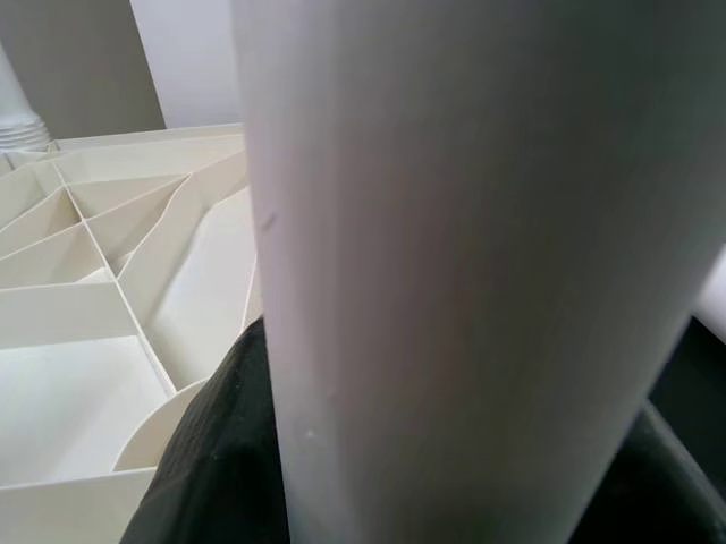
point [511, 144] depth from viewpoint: 1.7 inches
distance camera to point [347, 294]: 2.0 inches
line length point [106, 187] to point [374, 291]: 14.3 inches
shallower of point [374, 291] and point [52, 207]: point [374, 291]
